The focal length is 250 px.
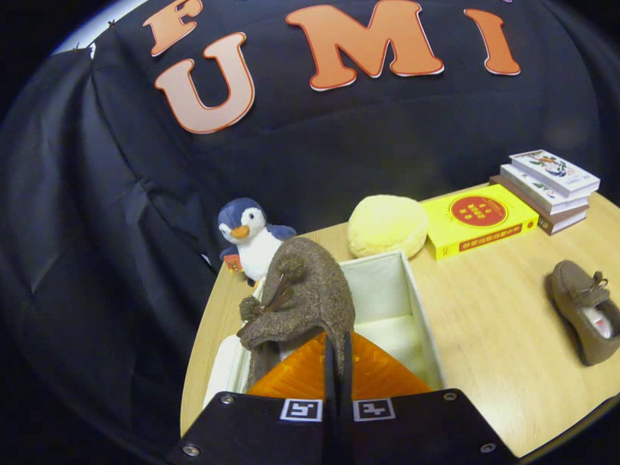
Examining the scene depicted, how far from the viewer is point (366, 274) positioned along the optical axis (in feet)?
0.97

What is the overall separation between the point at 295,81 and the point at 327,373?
2.129 ft

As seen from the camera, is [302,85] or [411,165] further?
[411,165]

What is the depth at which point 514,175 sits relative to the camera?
0.46 meters

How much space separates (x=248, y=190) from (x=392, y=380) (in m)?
0.72

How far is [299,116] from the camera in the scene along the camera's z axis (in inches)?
22.46

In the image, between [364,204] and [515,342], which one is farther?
[364,204]

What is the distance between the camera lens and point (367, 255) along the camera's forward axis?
1.462 feet

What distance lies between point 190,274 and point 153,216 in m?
0.28

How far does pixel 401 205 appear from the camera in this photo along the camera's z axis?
0.43 meters

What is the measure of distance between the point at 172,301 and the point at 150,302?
0.08 m

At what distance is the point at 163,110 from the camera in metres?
0.57

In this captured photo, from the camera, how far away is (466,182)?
0.63m

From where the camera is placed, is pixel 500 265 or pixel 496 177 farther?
pixel 496 177

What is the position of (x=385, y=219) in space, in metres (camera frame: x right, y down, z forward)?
(0.132, -0.026, 0.420)

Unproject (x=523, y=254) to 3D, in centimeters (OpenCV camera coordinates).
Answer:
(40.8, 5.0, 34.5)

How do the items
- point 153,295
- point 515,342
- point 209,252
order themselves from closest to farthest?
point 515,342, point 153,295, point 209,252

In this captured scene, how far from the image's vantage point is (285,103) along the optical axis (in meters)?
0.55

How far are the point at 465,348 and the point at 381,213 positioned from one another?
298mm

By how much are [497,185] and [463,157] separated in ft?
0.49

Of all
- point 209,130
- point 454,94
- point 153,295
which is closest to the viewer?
point 454,94

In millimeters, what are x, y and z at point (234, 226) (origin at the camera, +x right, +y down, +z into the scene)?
(-149, -13, 469)

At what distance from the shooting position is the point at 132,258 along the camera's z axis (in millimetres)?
665
